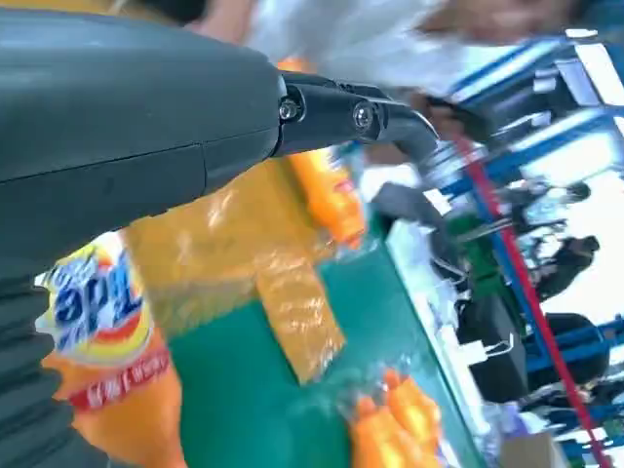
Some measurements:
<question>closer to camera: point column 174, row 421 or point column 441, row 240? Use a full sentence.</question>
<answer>Between point column 174, row 421 and point column 441, row 240, the one closer to the camera is point column 174, row 421.</answer>
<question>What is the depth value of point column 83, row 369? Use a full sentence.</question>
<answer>The camera is separated from point column 83, row 369 by 20.6 centimetres.</answer>
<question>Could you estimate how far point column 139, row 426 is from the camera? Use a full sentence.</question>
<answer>In camera coordinates, point column 139, row 426 has a depth of 21.7 centimetres.</answer>
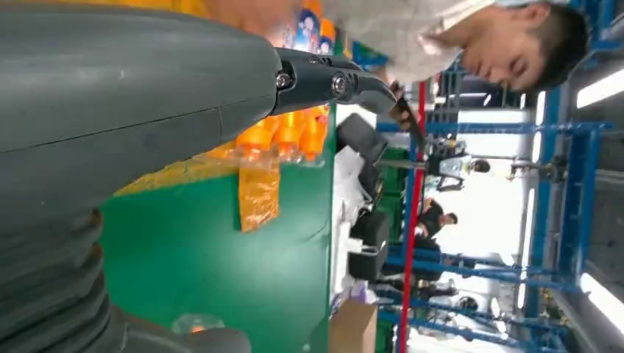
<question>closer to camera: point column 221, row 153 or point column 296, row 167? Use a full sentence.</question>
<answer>Between point column 221, row 153 and point column 296, row 167, the one closer to the camera is point column 221, row 153.</answer>
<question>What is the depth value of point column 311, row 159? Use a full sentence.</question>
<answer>The camera is separated from point column 311, row 159 by 68.9 centimetres.</answer>
